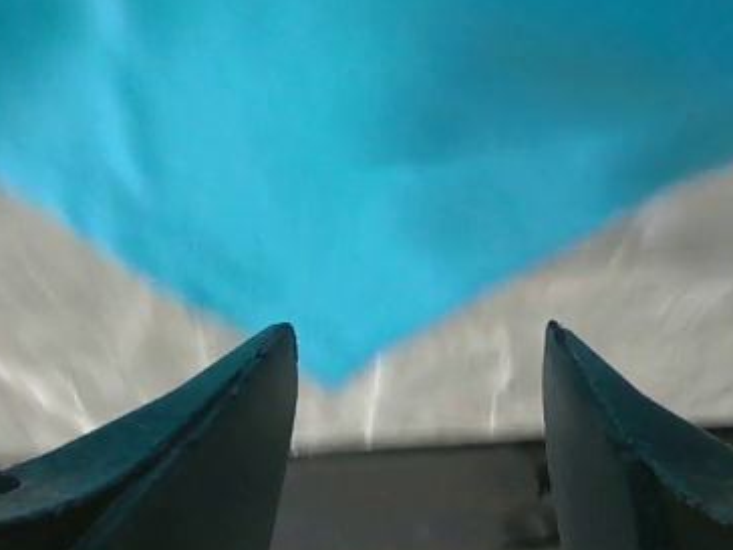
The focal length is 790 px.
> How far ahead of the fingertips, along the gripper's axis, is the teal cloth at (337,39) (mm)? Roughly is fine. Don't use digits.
Forty-six millimetres.
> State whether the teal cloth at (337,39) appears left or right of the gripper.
Left.
